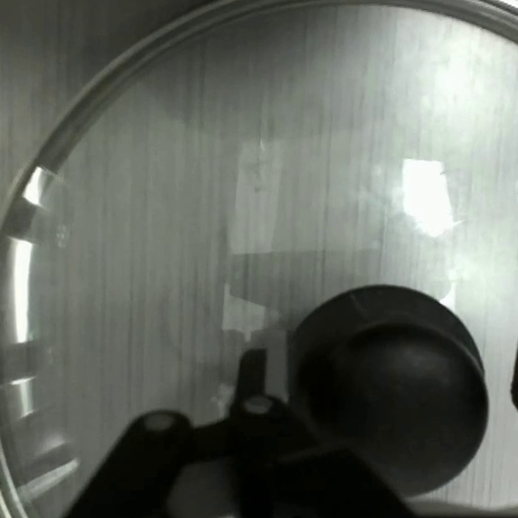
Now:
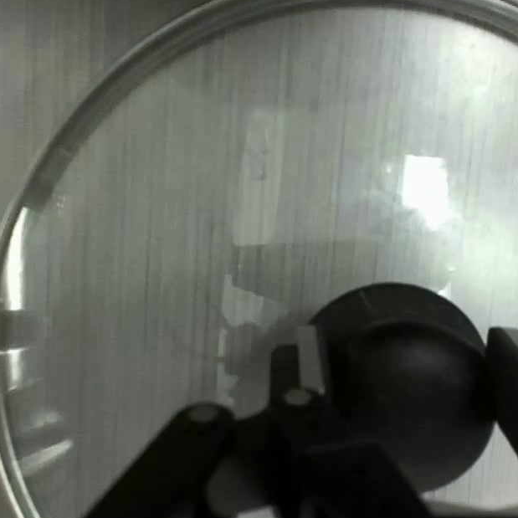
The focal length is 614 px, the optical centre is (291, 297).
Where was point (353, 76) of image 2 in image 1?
[343, 81]
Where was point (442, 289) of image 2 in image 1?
[436, 292]
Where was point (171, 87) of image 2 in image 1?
[157, 93]
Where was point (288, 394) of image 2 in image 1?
on the gripper
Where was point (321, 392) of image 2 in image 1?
on the gripper
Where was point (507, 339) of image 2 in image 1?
on the gripper
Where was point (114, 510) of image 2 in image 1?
on the gripper
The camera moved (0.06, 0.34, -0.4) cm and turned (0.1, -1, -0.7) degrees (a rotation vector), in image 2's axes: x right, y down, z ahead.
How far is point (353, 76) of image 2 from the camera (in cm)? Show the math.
Same point in image 1: (343, 81)
Lens distortion: small
Corrected for the turn = (343, 81) rotated by (-0.1, 1, 0.7) degrees = (356, 83)
Parallax in y = 83 − 76 = 7 px, too small to triangulate
Depth by eye ≈ 20.7 cm
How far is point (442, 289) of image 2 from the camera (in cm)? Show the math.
Same point in image 1: (436, 292)
Lens distortion: small
Corrected for the turn = (436, 292) rotated by (-0.1, 1, 0.7) degrees = (447, 295)
Parallax in y = 295 − 289 = 6 px, too small to triangulate
Depth by eye ≈ 21.6 cm
